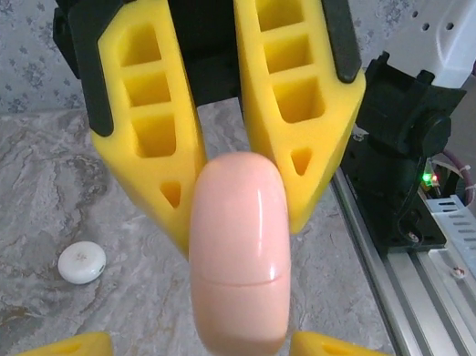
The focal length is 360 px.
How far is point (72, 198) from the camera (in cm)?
46.7
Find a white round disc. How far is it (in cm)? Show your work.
Location: (82, 263)
Opposite edges: (57, 263), (105, 263)
Size in pixels = 105 - 57 = 48 px
True size ~ 4.9 cm
Distance = focal length * true size / size in pixels = 360 * 4.9 / 48 = 36.8 cm
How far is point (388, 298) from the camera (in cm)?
33.6
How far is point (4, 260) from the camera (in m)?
0.403
